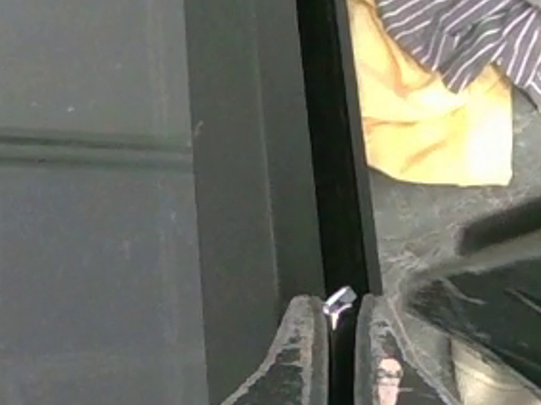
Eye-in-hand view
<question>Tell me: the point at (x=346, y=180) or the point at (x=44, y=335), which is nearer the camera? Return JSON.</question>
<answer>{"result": "point at (x=44, y=335)"}</answer>
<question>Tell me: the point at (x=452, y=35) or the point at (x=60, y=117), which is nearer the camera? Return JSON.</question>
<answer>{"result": "point at (x=60, y=117)"}</answer>
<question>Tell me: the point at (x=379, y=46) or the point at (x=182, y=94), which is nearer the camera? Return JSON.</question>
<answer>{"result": "point at (x=182, y=94)"}</answer>
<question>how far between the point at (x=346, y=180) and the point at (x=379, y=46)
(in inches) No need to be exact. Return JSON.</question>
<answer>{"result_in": 4}</answer>
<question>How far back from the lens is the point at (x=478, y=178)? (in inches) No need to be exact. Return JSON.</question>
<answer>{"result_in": 16}</answer>
